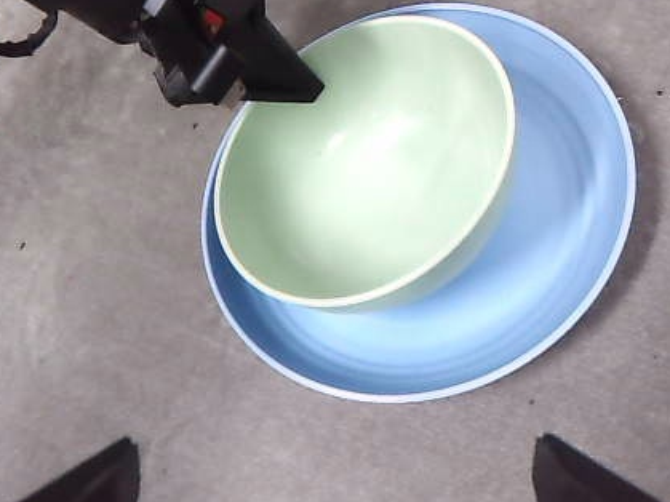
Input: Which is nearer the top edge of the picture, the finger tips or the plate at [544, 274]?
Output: the plate at [544, 274]
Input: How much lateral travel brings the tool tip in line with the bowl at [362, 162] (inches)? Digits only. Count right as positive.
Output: 0.5
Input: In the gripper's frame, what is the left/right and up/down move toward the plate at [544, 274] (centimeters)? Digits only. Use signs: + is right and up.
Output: (9.2, -3.8)
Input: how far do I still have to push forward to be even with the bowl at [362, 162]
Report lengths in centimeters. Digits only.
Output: 25.0
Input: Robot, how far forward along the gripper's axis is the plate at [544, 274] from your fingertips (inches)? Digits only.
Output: 7.6
